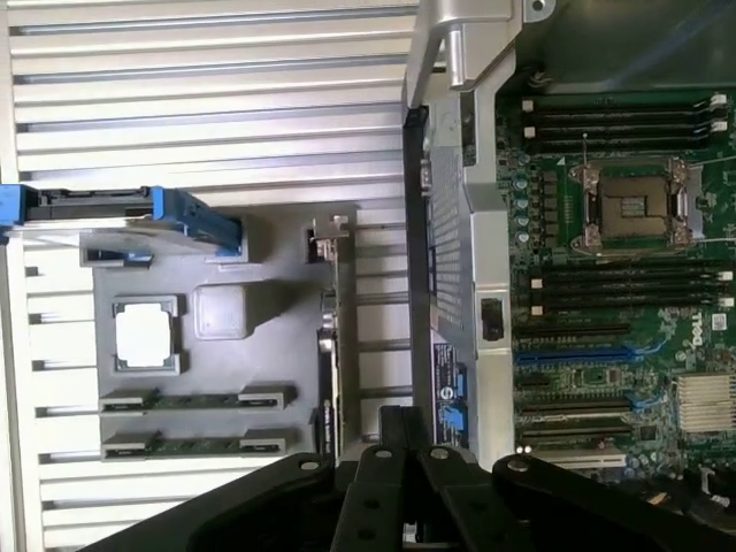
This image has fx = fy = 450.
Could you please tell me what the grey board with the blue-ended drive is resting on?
A slatted, light-coloured surface

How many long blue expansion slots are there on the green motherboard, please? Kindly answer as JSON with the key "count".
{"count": 1}

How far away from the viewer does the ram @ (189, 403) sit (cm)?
36.2cm.

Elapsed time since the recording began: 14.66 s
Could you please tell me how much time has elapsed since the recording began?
14.66 s

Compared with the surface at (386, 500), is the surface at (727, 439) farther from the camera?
Yes.

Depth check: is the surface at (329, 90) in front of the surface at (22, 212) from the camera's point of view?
No.

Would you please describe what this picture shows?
A black gripper is seen from above over an open Dell computer with a green motherboard, beside a grey board holding computer parts on a slatted, light-coloured surface.

